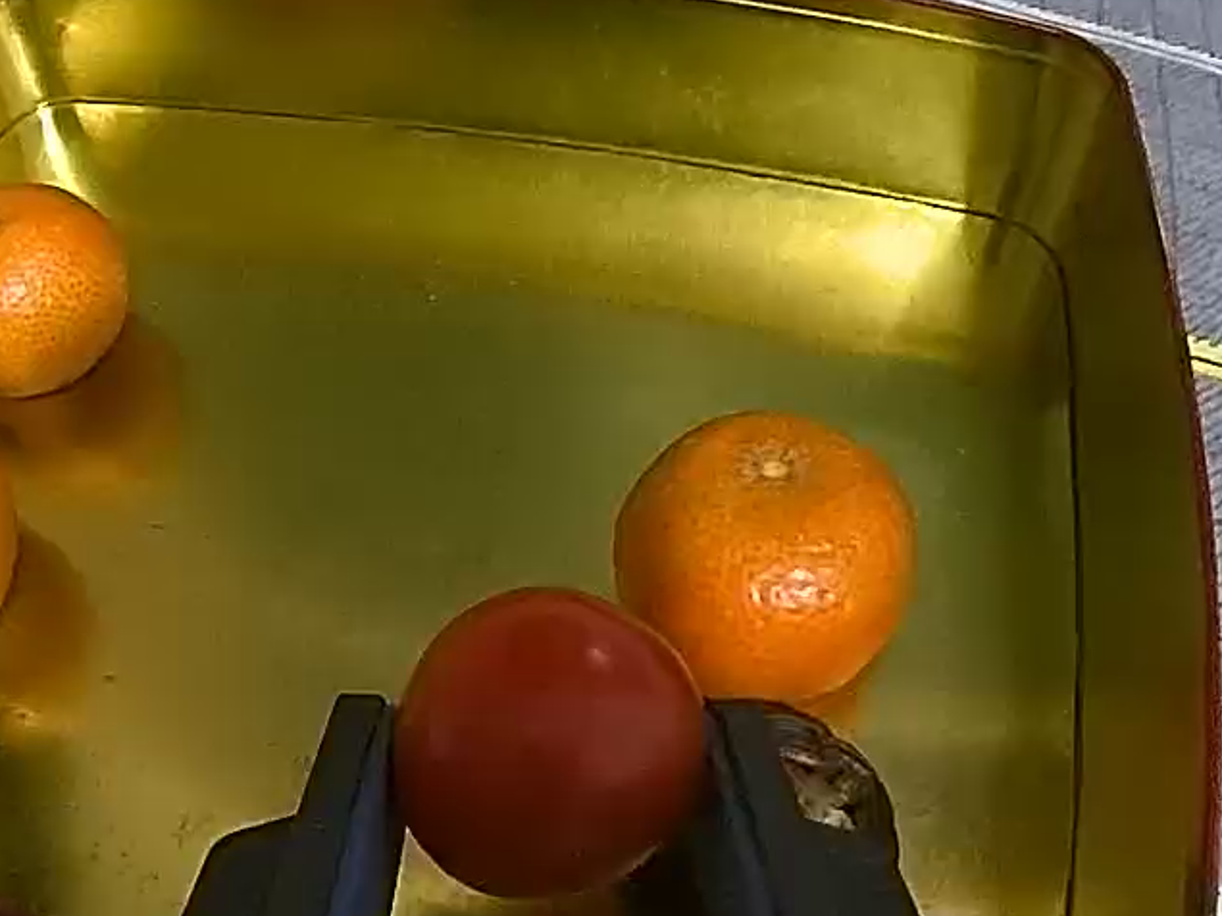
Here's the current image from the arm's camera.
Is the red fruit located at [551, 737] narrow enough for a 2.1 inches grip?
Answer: yes
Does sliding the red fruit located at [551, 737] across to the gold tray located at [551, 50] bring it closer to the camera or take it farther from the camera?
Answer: farther
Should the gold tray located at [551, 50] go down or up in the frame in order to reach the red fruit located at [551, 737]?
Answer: down
